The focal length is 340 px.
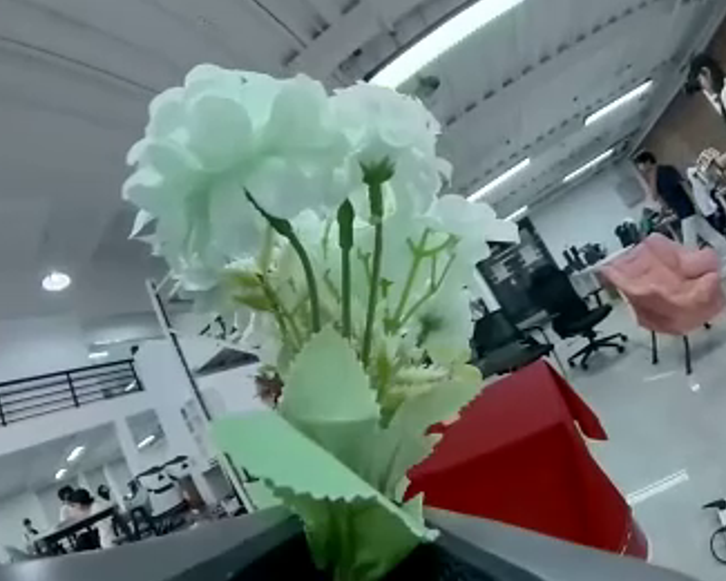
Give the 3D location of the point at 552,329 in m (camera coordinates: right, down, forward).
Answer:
(2.018, 0.372, 3.293)

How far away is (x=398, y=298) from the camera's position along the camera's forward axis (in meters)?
0.102

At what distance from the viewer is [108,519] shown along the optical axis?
2236 millimetres

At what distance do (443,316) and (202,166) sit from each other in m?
0.083

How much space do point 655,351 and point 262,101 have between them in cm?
311.4

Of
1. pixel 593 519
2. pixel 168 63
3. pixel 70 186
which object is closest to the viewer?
pixel 593 519

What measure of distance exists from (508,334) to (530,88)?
2.758 meters

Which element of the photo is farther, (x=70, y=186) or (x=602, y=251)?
(x=602, y=251)

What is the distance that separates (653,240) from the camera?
88.74 inches

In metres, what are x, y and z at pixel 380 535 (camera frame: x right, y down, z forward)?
(0.005, 0.065, 0.076)

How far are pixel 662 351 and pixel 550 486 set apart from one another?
2.737 m

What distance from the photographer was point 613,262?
237.7 centimetres

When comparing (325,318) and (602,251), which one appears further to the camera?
(602,251)

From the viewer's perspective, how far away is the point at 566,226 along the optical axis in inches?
210.60

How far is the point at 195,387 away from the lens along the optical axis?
1515 mm

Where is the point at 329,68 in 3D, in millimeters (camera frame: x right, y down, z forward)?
(-199, -1366, 1919)

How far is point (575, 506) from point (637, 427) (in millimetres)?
1611

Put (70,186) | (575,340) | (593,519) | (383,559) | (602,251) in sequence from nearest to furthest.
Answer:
(383,559) → (593,519) → (70,186) → (575,340) → (602,251)

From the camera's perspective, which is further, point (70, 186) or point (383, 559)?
point (70, 186)

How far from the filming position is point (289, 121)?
3.43 inches

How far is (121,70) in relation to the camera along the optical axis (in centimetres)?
142.4

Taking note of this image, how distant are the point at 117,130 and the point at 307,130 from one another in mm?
2402

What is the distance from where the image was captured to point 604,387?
230.4cm
